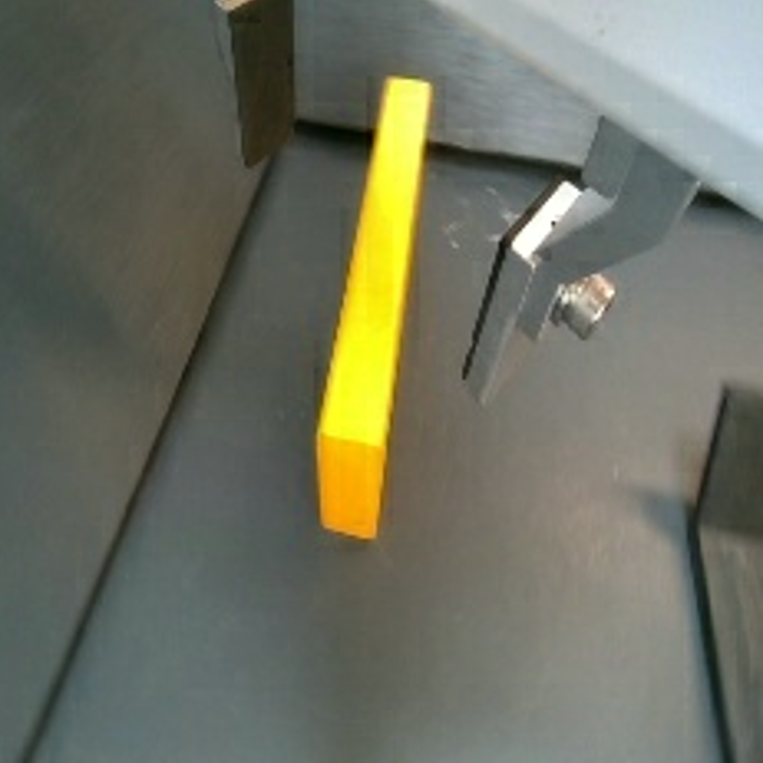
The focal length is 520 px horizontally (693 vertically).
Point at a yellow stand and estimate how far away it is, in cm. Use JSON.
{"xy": [355, 434], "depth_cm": 15.4}
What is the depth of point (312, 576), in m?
0.188
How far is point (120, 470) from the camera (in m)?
0.193
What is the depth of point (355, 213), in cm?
27.8
